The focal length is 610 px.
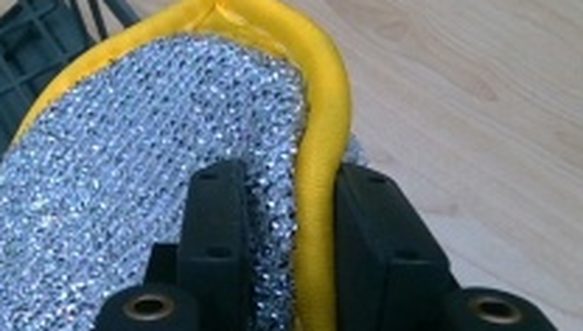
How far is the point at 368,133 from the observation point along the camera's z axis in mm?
269

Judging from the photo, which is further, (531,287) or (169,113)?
(531,287)

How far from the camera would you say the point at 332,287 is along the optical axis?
9.3 cm

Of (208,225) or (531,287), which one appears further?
(531,287)

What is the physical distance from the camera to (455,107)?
27.7 cm

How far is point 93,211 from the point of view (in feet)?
0.349

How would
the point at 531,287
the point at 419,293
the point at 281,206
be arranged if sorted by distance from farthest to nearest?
the point at 531,287, the point at 281,206, the point at 419,293

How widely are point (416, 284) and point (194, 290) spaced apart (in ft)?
0.088

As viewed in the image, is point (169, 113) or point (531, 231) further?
point (531, 231)

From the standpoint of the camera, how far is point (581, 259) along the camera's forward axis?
243 millimetres

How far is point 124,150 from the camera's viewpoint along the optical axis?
4.31 inches

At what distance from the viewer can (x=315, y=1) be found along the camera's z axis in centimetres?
30.9

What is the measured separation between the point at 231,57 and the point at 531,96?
20.8 cm

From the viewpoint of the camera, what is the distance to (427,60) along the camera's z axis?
0.956 feet

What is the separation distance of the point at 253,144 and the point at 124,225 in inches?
1.04

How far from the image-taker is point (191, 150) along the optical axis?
105 millimetres

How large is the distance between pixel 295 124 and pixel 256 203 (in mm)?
15

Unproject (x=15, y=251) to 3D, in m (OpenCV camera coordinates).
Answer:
(-0.051, 0.016, 0.108)

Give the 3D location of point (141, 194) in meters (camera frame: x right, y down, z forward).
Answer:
(-0.026, 0.005, 0.105)

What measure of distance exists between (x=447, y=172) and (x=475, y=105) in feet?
0.126

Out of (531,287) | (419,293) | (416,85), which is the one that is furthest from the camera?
(416,85)

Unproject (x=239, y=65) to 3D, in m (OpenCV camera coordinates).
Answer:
(-0.010, -0.018, 0.110)

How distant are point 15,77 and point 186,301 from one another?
0.673 feet
